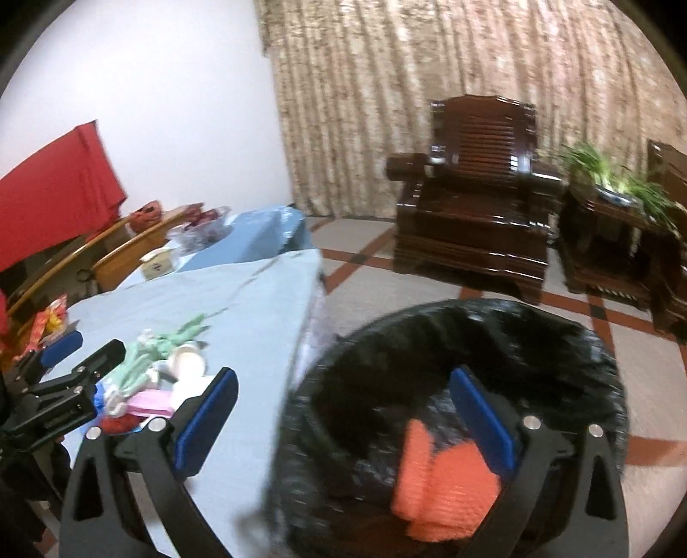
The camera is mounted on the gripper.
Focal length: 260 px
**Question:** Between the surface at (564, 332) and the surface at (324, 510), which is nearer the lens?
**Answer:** surface at (324, 510)

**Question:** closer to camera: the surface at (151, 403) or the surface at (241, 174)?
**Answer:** surface at (151, 403)

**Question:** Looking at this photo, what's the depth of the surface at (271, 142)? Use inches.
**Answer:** 86.8

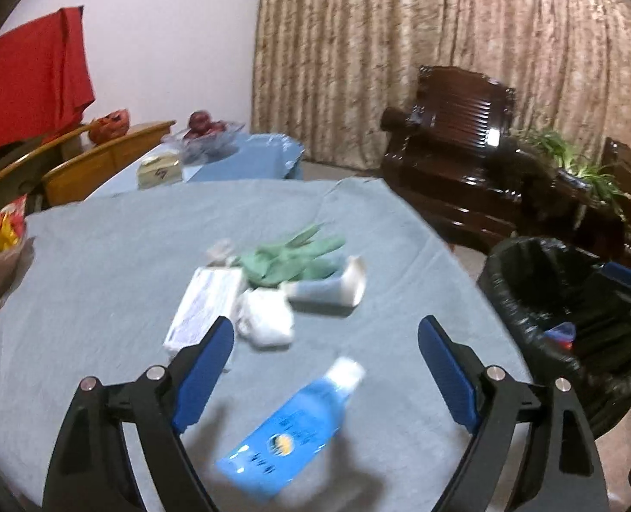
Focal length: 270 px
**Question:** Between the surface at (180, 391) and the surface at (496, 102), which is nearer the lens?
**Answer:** surface at (180, 391)

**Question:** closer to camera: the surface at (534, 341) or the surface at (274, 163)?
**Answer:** surface at (534, 341)

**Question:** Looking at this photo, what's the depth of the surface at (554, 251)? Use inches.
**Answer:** 13.3

